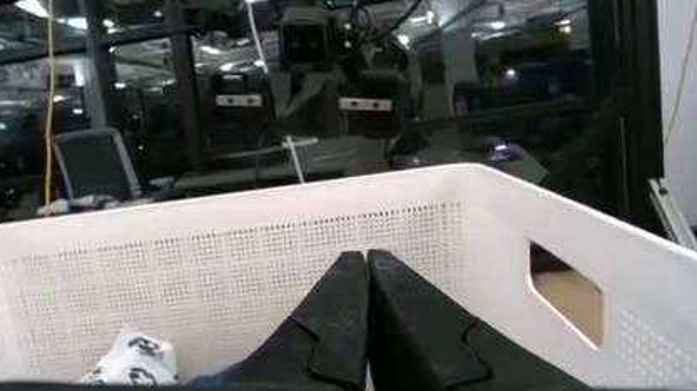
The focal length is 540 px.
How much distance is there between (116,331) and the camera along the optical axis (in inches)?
15.05

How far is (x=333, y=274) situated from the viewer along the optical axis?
9.3 centimetres

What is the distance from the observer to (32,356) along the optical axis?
38.2cm

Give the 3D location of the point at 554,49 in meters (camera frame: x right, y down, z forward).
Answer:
(1.310, -0.942, 3.575)

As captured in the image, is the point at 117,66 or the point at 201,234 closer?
the point at 201,234

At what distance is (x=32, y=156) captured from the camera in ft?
10.733

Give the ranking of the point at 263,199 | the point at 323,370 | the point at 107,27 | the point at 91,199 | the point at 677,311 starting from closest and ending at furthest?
the point at 323,370 < the point at 677,311 < the point at 263,199 < the point at 91,199 < the point at 107,27

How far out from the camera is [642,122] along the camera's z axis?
0.738m

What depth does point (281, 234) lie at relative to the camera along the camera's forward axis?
376 millimetres

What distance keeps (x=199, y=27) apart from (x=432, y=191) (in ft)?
3.200

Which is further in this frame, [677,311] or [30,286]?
[30,286]

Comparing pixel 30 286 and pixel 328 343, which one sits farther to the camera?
pixel 30 286

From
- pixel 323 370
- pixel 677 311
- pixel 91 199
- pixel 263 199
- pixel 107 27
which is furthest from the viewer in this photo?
pixel 107 27

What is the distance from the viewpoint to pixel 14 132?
3.241 meters

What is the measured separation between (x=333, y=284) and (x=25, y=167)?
3800 millimetres

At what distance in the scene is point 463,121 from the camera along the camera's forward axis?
3594 mm

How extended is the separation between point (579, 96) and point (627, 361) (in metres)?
3.773

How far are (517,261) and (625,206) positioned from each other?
0.568m

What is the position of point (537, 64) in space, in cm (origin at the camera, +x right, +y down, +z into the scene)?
(120.8, -84.9, 358.5)

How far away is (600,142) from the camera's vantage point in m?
0.751

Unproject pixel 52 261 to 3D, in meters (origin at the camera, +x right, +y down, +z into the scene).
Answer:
(-0.216, 0.048, 0.376)

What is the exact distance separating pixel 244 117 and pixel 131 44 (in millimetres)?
3110

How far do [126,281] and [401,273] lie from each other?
1.101ft
